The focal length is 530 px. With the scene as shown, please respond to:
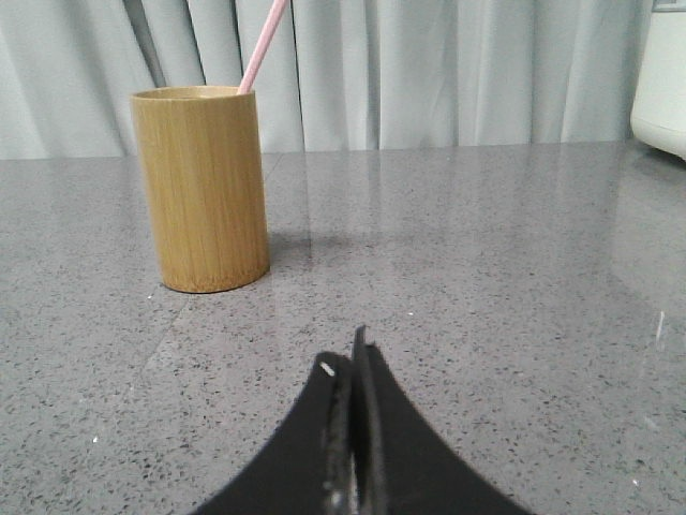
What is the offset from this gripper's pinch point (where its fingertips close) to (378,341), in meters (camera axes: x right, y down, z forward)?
(0.020, 0.023, 0.186)

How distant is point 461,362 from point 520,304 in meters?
0.08

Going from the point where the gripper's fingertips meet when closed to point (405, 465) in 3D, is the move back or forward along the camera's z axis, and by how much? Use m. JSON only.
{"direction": "back", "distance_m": 0.045}

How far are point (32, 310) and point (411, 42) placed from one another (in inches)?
21.63

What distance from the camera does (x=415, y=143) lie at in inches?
29.74

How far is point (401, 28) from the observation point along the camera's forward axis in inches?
27.13

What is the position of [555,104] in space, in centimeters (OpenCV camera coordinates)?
(29.5, -19.1, 72.5)

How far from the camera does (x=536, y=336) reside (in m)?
0.30

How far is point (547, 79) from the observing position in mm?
712

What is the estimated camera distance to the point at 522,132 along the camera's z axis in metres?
0.73

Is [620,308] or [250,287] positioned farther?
[250,287]

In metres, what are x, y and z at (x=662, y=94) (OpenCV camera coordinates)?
(0.358, -0.166, 0.589)

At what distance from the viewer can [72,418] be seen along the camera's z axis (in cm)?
25.3

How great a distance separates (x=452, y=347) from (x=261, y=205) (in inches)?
6.61

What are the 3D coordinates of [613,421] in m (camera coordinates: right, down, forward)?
(0.121, 0.078, 0.236)

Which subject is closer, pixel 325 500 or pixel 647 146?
pixel 325 500

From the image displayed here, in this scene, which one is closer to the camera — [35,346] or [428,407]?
[428,407]

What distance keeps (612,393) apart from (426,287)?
0.14 metres

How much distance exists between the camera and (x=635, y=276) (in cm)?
36.3

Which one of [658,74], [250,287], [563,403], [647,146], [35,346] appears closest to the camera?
[563,403]

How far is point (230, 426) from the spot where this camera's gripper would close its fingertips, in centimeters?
14.6

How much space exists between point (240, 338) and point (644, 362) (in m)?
0.22

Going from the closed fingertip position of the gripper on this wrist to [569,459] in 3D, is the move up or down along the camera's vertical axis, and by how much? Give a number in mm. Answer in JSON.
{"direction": "down", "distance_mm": 55}

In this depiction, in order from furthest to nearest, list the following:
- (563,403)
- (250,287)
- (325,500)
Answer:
(250,287) > (563,403) > (325,500)

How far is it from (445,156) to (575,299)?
40.4 centimetres

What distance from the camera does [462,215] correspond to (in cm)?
49.3

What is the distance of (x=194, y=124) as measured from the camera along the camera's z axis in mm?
322
